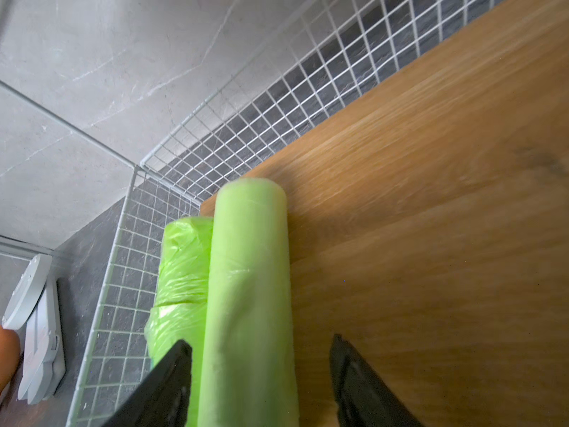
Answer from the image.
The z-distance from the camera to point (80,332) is 31.8 centimeters.
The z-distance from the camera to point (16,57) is 24.8 centimeters.
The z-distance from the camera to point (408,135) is 14.5 centimeters.
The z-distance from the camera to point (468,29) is 14.9 centimeters.
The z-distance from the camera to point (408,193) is 13.3 centimeters.
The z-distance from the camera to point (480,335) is 10.0 centimeters.
